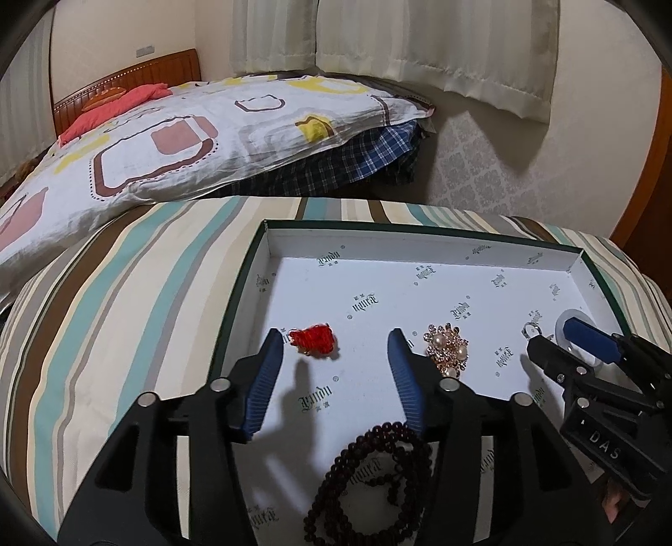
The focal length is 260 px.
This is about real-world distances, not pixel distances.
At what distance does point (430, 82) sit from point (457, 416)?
0.82 meters

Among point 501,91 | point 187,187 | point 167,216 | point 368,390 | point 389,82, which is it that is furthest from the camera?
point 389,82

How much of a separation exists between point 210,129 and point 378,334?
492 mm

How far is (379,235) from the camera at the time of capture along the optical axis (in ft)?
0.62

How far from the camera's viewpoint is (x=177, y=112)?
46.5cm

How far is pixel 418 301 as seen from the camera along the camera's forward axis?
6.98 inches

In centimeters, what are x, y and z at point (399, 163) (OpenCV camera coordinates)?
(21.9, -37.2, 82.7)

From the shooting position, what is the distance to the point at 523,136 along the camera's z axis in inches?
20.73

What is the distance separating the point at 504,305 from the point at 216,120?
578mm

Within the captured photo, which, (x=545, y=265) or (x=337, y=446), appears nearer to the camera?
(x=337, y=446)

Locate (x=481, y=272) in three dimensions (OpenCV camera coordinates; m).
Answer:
(0.126, 0.001, 0.200)

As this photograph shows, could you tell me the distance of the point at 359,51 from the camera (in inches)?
25.19

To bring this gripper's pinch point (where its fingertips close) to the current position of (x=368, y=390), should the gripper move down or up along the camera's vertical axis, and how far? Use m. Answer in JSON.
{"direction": "down", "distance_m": 0.032}

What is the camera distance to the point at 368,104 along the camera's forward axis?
565 millimetres

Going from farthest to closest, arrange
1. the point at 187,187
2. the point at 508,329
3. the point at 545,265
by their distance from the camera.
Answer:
the point at 187,187, the point at 545,265, the point at 508,329

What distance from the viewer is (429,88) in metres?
0.64

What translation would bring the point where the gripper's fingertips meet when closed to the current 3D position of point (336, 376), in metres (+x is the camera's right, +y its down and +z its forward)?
(0.001, 0.025, 0.007)

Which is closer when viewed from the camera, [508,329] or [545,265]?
[508,329]

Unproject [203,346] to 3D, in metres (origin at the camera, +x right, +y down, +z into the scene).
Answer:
(-0.084, 0.048, 0.145)

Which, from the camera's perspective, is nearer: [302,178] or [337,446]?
[337,446]

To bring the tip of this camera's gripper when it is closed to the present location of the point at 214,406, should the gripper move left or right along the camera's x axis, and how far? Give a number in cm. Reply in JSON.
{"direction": "left", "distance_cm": 3.6}

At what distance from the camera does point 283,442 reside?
4.30 inches

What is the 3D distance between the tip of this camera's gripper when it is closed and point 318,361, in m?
0.03

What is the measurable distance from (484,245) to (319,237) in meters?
0.14

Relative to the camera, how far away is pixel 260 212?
273 mm

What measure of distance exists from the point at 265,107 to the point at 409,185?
631mm

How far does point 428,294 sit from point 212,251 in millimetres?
181
